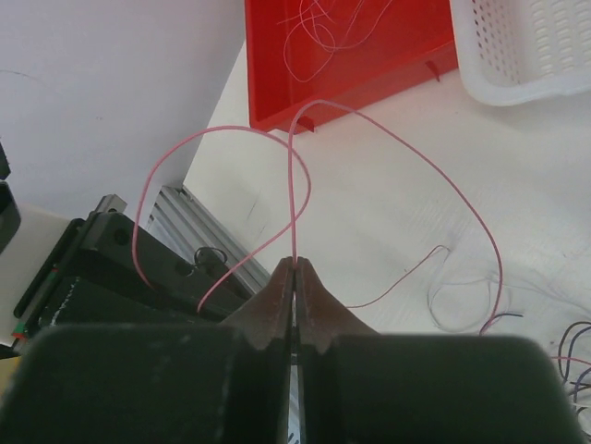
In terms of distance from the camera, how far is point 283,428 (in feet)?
0.251

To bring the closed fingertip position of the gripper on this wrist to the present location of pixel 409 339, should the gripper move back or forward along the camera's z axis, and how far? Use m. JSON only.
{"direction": "back", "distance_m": 0.116}

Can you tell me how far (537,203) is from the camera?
333 millimetres

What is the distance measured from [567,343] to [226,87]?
618 millimetres

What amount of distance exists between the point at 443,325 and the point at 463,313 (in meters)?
0.024

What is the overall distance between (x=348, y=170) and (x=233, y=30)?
16.13 inches

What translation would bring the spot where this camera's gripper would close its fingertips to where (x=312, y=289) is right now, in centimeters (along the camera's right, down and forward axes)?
(0.6, 0.1, -4.4)

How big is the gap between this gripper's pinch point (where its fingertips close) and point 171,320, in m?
0.066

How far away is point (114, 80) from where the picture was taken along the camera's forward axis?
60.0 cm

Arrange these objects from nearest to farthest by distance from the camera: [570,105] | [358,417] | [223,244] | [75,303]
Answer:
[358,417]
[75,303]
[570,105]
[223,244]

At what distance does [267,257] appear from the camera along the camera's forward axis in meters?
0.547

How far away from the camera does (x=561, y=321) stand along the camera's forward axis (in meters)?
0.311

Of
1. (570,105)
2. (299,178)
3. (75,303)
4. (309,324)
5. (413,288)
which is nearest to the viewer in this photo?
(309,324)

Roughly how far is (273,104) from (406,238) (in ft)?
0.866

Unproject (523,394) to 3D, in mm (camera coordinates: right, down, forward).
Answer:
(19, 14, 30)

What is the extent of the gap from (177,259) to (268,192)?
0.387 m

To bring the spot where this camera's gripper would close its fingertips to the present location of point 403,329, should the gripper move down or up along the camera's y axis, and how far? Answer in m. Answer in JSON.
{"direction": "down", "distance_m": 0.097}

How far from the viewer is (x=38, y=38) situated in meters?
0.513

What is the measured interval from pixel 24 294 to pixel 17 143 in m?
0.552

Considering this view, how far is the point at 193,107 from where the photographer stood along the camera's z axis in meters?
0.714

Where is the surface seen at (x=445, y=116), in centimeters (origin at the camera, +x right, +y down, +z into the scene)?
(16.5, -12.2, 39.7)

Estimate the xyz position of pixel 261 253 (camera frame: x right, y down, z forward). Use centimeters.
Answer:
(-5.3, 4.2, 55.6)

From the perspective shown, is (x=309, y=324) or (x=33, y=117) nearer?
(x=309, y=324)

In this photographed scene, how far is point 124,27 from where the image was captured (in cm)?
56.9

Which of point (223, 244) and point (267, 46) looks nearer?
point (267, 46)

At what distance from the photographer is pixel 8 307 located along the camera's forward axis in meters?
0.143
